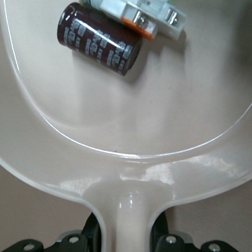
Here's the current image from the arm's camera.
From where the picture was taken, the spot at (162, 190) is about 0.162 m away.
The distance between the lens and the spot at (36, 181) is 0.156 m.
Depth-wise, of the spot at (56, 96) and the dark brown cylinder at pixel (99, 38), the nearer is the dark brown cylinder at pixel (99, 38).
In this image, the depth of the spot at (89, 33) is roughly 0.180 m.
